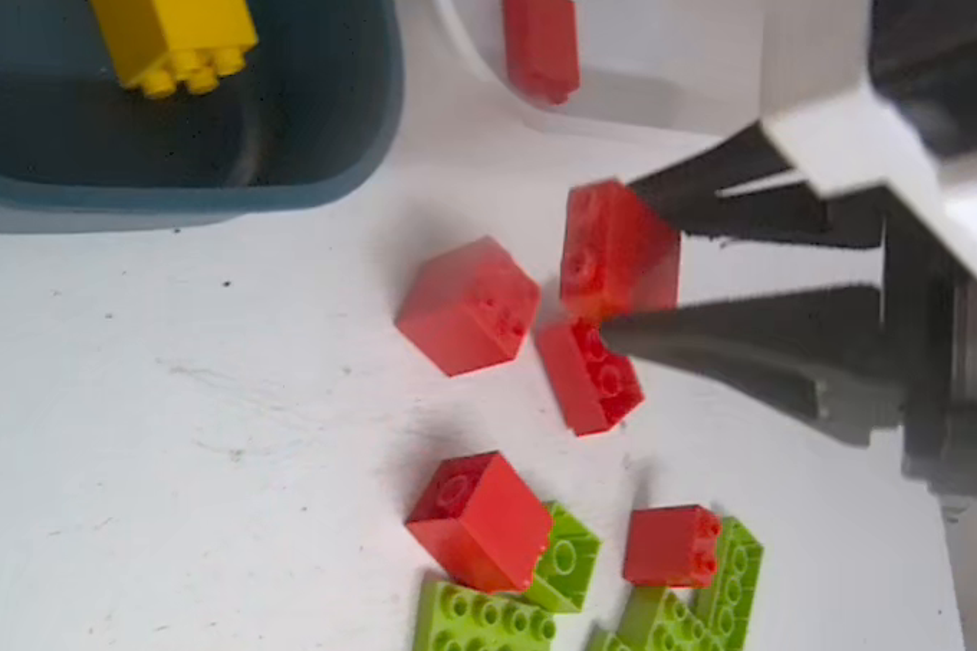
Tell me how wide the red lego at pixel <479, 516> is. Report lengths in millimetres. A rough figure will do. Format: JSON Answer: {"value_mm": 52}
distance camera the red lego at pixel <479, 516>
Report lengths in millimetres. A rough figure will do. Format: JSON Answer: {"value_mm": 347}
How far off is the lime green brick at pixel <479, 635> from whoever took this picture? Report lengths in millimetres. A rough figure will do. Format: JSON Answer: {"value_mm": 369}
